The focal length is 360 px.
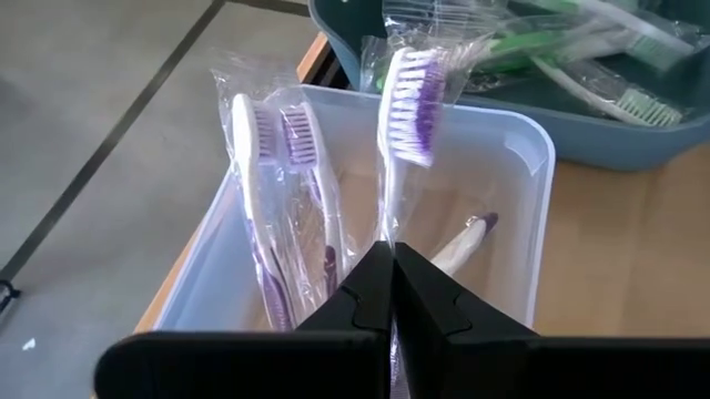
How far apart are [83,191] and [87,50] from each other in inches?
34.98

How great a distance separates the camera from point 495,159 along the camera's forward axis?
0.550 ft

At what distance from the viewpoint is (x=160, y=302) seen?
0.647 ft

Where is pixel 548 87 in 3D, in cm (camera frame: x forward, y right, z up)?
(20.8, 11.2, 6.7)

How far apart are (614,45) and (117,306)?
143.2 centimetres

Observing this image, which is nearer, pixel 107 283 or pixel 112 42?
pixel 107 283

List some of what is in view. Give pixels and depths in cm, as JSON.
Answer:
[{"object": "wrapped purple-bristled toothbrush", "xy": [406, 111], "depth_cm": 11.3}]

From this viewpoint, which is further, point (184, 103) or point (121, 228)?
point (184, 103)

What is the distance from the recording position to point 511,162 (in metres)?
0.161

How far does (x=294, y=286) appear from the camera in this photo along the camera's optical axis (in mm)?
145

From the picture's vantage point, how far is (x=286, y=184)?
15.9 cm

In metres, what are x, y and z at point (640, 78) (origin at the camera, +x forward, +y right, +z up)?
(0.198, 0.158, 0.069)

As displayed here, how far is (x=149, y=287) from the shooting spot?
1.192 m

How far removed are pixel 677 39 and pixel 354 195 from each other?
0.190m

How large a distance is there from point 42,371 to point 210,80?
3.963 feet

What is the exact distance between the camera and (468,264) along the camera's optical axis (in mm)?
184

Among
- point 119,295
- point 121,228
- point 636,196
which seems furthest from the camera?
point 121,228

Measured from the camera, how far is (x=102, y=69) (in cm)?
172.5
